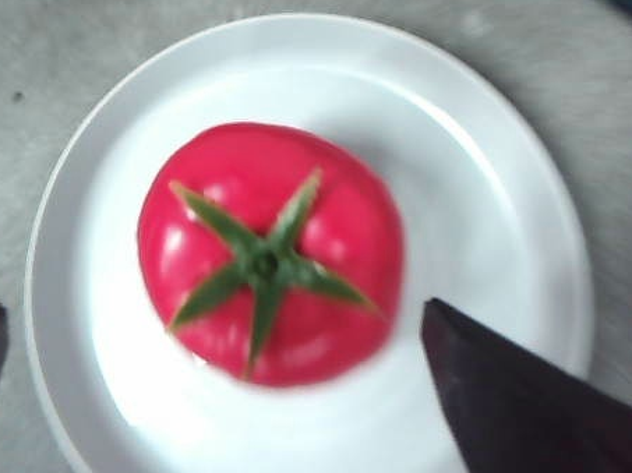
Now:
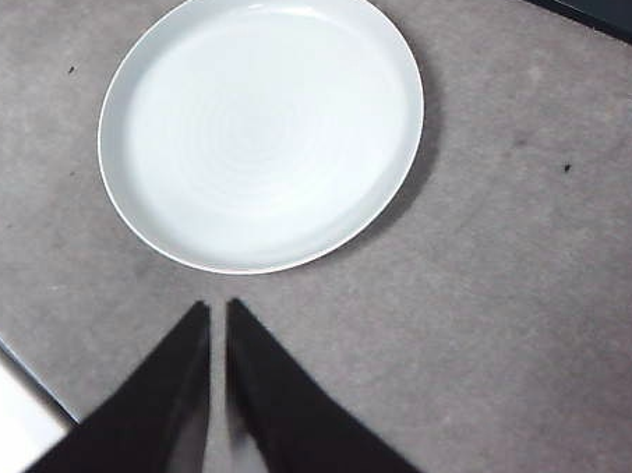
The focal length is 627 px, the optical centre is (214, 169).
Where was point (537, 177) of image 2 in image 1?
out of view
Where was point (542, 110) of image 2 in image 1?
out of view
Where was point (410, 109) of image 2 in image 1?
[550, 332]
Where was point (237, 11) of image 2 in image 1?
[278, 58]
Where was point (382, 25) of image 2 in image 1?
[528, 156]
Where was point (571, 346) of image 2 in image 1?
out of view
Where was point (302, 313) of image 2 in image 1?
out of view
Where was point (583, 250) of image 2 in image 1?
out of view
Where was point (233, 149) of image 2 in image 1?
hidden
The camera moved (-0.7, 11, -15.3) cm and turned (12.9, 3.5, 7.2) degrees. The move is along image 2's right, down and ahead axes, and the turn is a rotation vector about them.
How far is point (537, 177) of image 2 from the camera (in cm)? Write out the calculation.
Same point in image 1: out of view, so can't triangulate
Depth by eye ≈ 31.6 cm
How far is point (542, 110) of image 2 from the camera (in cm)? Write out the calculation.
Same point in image 1: out of view, so can't triangulate
Depth by eye ≈ 32.8 cm
